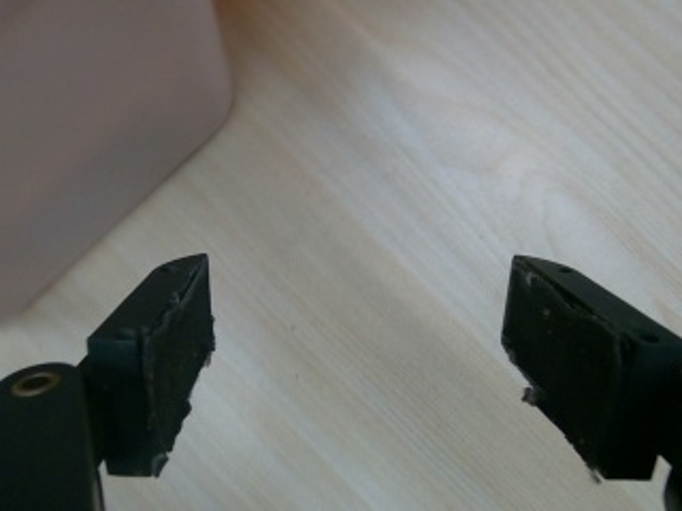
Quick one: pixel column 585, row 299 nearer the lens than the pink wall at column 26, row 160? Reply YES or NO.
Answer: YES
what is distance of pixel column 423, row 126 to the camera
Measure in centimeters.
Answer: 20.4 cm
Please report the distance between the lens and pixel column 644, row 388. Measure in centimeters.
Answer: 6.9 cm
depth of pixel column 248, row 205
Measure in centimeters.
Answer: 19.4 cm
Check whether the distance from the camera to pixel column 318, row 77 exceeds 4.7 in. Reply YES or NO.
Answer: YES
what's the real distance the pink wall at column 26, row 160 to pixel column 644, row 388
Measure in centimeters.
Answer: 13.7 cm
